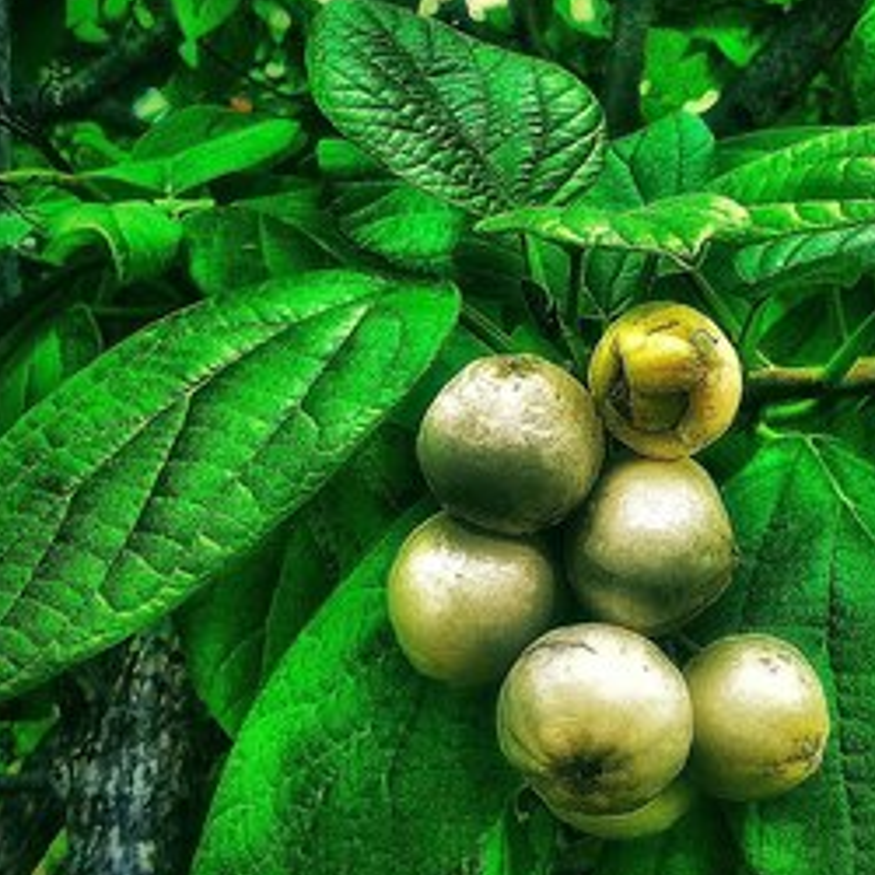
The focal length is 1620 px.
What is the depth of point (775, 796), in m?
0.211
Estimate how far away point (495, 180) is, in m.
0.236
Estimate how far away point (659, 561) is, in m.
0.205
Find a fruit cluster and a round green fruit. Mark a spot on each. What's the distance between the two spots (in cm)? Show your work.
Fruit cluster: at (614, 575), depth ~ 20.8 cm
Round green fruit: at (596, 719), depth ~ 19.3 cm
Offset across the image ~ 1.6 cm
Depth offset = 20.8 - 19.3 = 1.5 cm
Total distance = sqrt(offset across the image**2 + depth offset**2) = sqrt(1.6**2 + 1.5**2) = 2.2 cm
